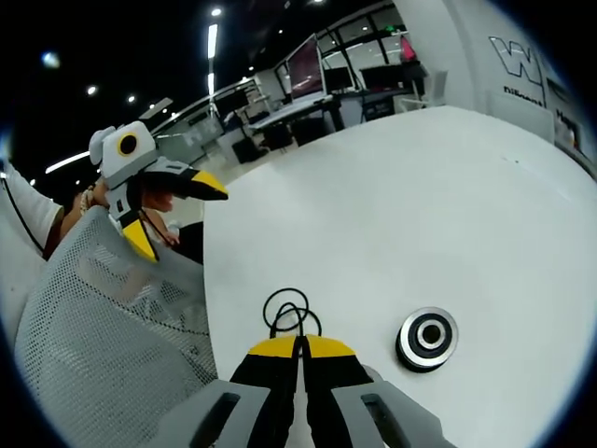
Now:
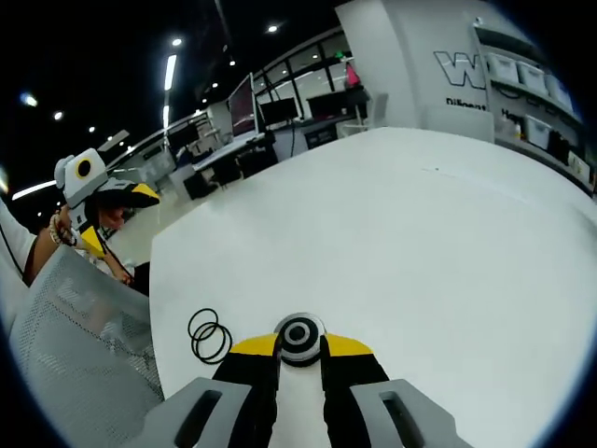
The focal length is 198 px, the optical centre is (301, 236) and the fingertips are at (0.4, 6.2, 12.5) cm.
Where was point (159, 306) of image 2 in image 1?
[216, 280]
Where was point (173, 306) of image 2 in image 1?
[228, 276]
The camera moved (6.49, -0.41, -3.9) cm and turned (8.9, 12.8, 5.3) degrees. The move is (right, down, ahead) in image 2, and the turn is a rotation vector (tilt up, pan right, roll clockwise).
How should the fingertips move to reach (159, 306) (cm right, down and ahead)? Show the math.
Match in image 1: (216, 280)
Lens distortion: too large to triangulate
Estimated depth ~ 22.0 cm
Right of the camera ~ -20.6 cm
Down from the camera ~ 10.2 cm
Offset = (right, down, depth) - fingertips = (-20.6, 10.2, 22.0) - (0.4, 6.2, 12.5) = (-21.0, 4.0, 9.5) cm
Is that point where the fingertips would close? no
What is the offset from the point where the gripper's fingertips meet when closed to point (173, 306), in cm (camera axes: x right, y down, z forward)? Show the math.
Match in image 1: (228, 276)
Lens distortion: too large to triangulate
Estimated depth ~ 21.5 cm
Right of the camera ~ -17.3 cm
Down from the camera ~ 9.5 cm
Offset = (right, down, depth) - fingertips = (-17.3, 9.5, 21.5) - (0.4, 6.2, 12.5) = (-17.7, 3.3, 9.0) cm
Is that point where the fingertips would close? no
